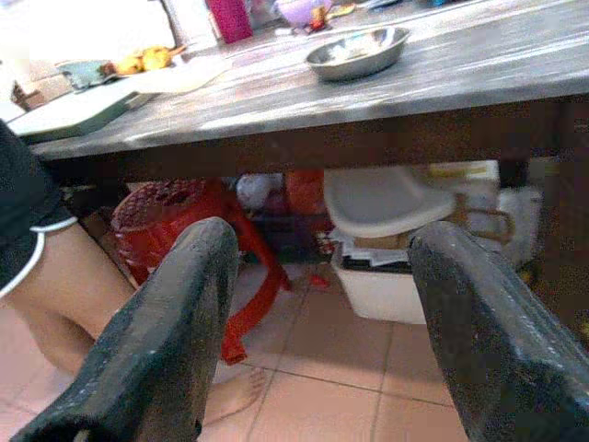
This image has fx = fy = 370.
Q: Is the point at 425,54 further back in the scene than the red stool at 176,221? Answer yes or no.
A: no
Q: The white bin at 385,293 farther than the point at 526,117 by? No need to be exact.
A: 526 mm
Q: Based on this photo, what's the distance between the white bin at 385,293 and the red stool at 176,221? No need to be exact.
A: 497 mm
